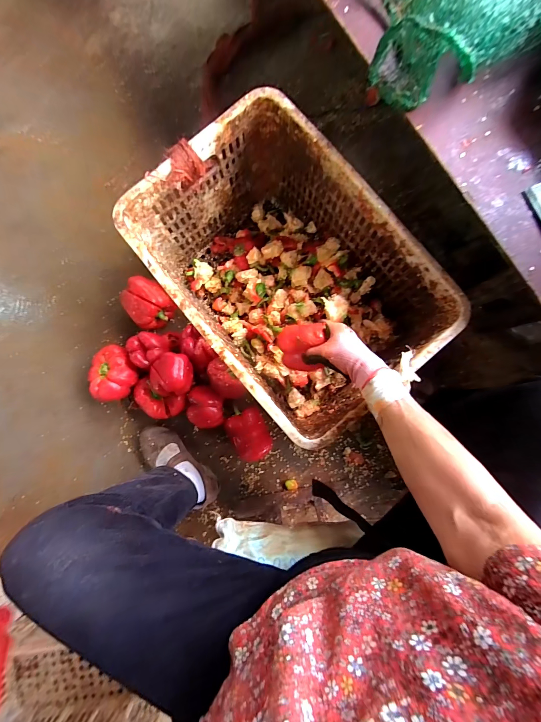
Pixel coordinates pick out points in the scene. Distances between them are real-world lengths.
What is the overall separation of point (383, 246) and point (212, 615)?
607mm

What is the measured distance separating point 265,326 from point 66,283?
55.9 cm

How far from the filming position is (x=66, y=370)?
0.80 meters

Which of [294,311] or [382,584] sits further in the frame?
[294,311]

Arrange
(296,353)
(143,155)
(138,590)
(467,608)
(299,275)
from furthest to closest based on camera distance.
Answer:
(143,155) > (299,275) > (296,353) > (138,590) > (467,608)

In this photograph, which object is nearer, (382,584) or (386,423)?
(382,584)

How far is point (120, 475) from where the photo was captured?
30.03 inches

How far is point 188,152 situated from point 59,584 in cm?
61.0

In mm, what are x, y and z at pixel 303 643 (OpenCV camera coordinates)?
(26, 224, 244)

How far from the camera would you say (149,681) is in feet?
1.06

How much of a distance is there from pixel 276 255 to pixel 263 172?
21.3cm

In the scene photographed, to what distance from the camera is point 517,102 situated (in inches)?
17.28

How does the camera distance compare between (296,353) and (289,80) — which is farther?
(289,80)

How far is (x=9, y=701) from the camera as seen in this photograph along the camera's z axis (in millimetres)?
719

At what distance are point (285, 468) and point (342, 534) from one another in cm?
27.7

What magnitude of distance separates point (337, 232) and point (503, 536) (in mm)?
591

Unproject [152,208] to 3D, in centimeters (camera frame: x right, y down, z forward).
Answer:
(-21.6, -27.8, 56.2)

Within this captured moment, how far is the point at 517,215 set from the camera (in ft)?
1.39

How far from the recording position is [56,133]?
0.86 metres

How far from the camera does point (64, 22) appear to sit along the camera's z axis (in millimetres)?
883

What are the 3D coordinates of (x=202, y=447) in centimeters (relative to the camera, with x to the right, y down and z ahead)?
(-16.9, 21.5, 76.0)

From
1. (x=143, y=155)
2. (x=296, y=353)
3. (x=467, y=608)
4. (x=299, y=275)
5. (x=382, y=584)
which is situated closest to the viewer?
(x=467, y=608)

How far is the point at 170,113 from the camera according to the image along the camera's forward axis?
82.8 cm
